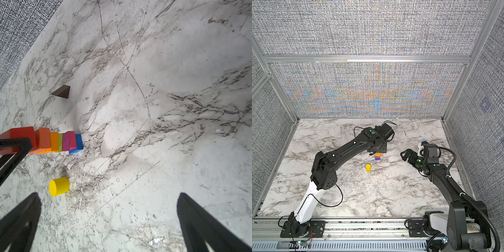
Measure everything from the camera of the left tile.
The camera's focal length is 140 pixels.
Fingers closer to the yellow cylinder seen at column 59, row 186 or the tower seen at column 55, row 141? Use a full sentence. Weighing the tower seen at column 55, row 141 against the yellow cylinder seen at column 59, row 186, the one closer to the hand is the tower.
